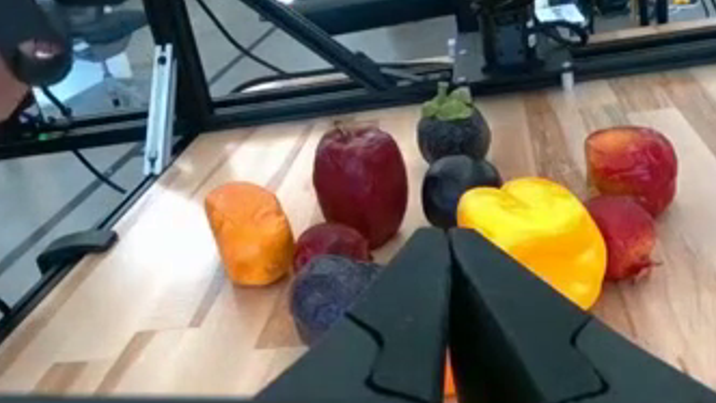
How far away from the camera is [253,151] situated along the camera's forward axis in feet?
2.34

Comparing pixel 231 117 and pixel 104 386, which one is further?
pixel 231 117

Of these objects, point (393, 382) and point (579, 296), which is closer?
point (393, 382)

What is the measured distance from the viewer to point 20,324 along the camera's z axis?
491 millimetres

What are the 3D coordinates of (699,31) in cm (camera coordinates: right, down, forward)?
(36.7, -18.2, 72.7)

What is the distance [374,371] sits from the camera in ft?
0.21

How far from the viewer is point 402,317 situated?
0.247ft

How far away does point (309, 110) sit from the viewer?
0.77 metres

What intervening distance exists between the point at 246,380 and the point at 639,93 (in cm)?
46.0

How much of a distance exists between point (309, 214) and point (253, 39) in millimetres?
411

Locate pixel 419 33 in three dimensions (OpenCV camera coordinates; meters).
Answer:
(0.096, -0.262, 1.076)

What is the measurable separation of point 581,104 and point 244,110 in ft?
1.19

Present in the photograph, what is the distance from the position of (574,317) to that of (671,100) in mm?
611

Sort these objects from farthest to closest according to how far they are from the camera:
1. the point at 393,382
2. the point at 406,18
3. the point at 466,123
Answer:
the point at 406,18
the point at 466,123
the point at 393,382

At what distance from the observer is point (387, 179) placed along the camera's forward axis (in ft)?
1.52

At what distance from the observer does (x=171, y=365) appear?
0.42 m

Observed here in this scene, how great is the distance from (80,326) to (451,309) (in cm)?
43.6

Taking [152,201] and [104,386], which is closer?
[104,386]

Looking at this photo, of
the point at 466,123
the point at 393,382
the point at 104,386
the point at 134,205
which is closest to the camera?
the point at 393,382

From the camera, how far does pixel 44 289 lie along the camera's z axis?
0.53 metres

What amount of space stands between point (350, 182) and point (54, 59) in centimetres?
20.6

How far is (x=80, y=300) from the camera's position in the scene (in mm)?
505

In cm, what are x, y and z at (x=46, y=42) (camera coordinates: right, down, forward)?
(-13.0, -6.7, 29.3)
